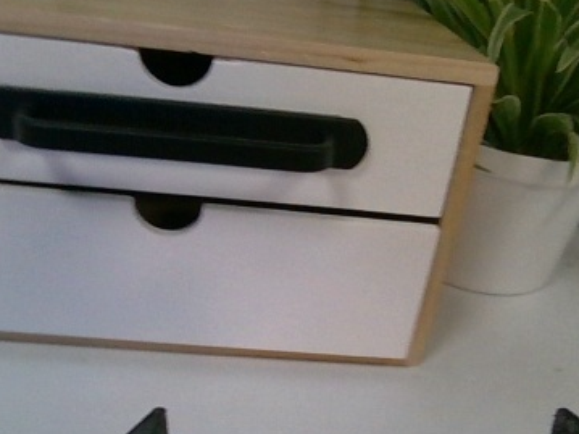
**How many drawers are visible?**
Two drawers

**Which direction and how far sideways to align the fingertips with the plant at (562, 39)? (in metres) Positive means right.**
+0.170

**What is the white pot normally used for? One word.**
Planting

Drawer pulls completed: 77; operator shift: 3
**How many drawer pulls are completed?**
77 drawer pulls

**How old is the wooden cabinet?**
I can't tell its age from the photo.

